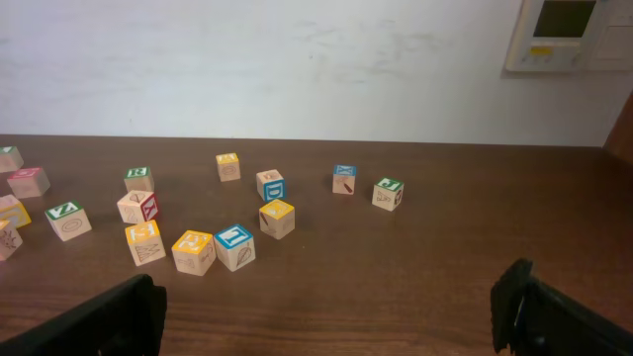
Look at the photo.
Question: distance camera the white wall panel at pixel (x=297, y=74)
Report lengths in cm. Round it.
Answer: Its depth is about 59 centimeters.

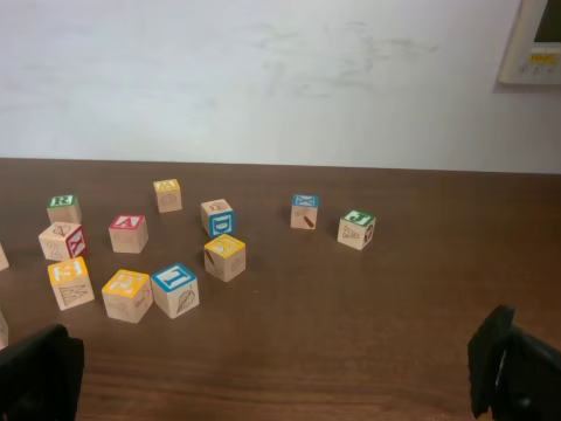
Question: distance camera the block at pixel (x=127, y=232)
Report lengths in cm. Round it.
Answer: Its depth is about 39 centimeters.

